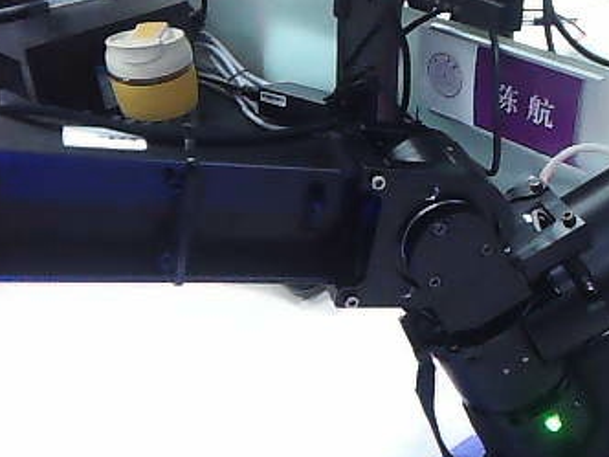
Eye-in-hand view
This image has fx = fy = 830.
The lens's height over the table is 0.423 m.
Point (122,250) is 0.255 m above the table.
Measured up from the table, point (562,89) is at 0.132 m.
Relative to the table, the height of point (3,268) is 0.256 m.
